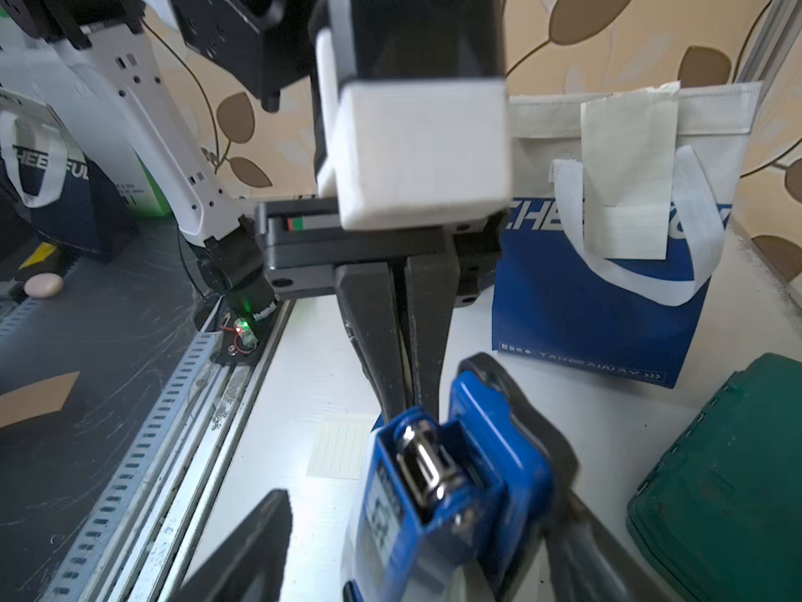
Q1. Determine the axial distance between the fingertips and the receipt near (629, 121). (Unit: m) Roughly is fine. Number only.
A1. 0.27

Q2. Along the approach direction, how far must the gripper still advance to reach the dark green case near (765, 511)? (Unit: m) Roughly is fine. Number only.
A2. 0.12

Q3. Estimate the left/right move needed to align the gripper with the dark green case near (765, 511). (Unit: m) Roughly is fine. Number only. Count right as positive.
A3. +0.27

Q4. how far should the hand go to the side and up or down to be in front of the receipt near (629, 121)
(Unit: m) Roughly is fine. Number only. Positive means right and up.
A4. (+0.18, +0.09)

